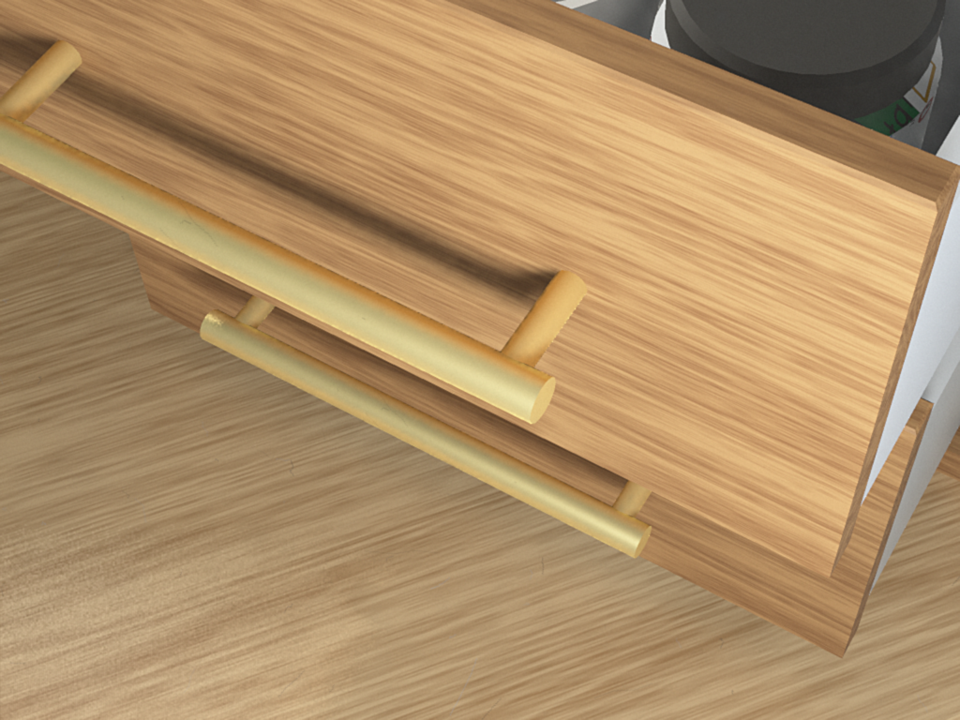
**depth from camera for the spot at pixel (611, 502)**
593mm

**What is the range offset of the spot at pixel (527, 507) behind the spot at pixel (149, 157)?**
190mm

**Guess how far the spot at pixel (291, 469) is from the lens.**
655mm

